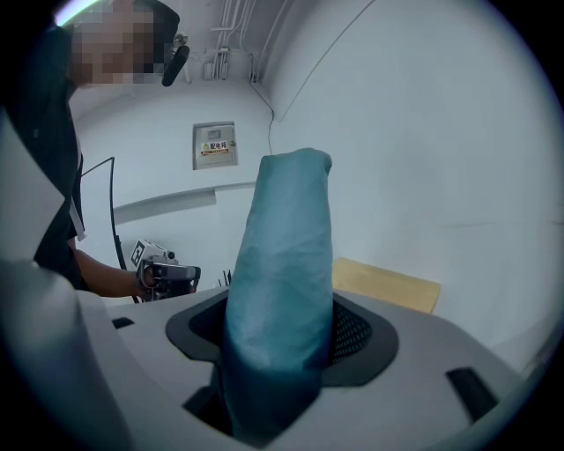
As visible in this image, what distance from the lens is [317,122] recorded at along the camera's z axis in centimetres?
80.9

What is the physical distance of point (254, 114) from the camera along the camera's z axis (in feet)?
4.29

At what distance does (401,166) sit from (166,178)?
5.767ft

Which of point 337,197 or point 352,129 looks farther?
point 337,197

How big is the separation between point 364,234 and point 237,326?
0.78m

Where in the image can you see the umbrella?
(284, 283)

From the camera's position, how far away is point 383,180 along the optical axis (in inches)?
20.23

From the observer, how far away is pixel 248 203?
1382 mm

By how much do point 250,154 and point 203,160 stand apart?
0.50 metres

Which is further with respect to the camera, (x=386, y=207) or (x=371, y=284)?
(x=386, y=207)

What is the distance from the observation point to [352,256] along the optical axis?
2.539ft

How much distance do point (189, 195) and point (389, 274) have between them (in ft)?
5.77

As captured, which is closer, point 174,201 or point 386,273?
point 386,273

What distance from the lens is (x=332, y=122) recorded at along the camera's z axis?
27.21 inches

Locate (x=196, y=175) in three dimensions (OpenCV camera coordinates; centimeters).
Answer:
(-84.6, -47.2, 113.3)

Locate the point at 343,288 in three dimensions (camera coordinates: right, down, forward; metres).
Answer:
(0.262, 0.279, 0.512)

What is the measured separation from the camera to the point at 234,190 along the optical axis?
132.4cm

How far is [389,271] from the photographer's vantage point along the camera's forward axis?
533mm
